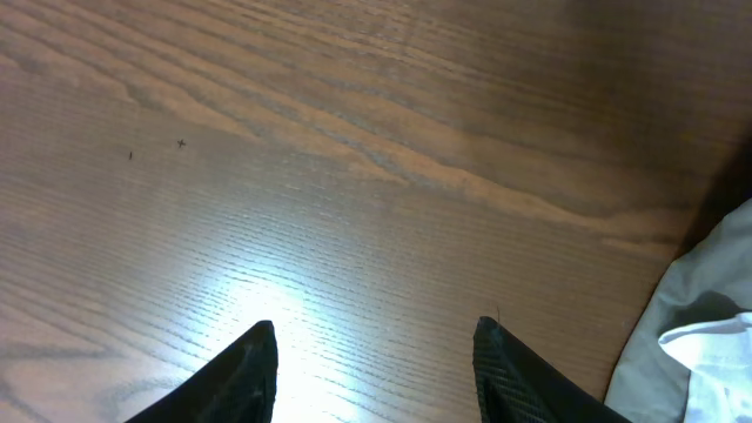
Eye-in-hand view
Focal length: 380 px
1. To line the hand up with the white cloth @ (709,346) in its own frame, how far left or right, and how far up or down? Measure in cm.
21.2 to the right, 10.7 down
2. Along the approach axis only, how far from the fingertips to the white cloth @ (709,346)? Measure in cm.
11.2
